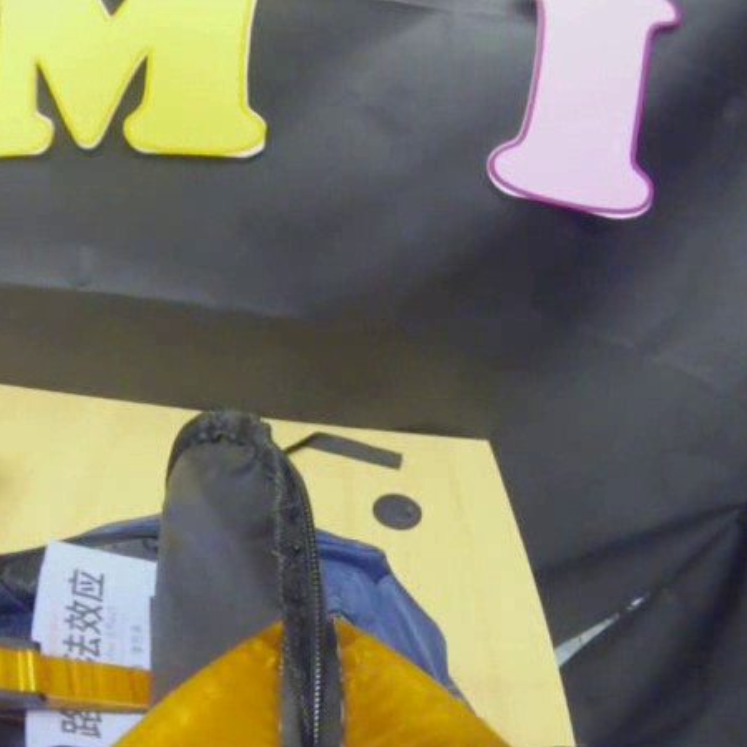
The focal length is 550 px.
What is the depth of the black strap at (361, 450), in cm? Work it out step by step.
True size: about 13.5 cm
Endpoints: (295, 441), (402, 457)
Apparent size = sqrt((402 - 295)^2 + (457 - 441)^2) = 108 px
Depth = focal length * true size / apparent size = 550 * 13.5 / 108 = 68.8 cm
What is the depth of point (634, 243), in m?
0.458
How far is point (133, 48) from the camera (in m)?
0.403
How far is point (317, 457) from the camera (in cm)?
66.4
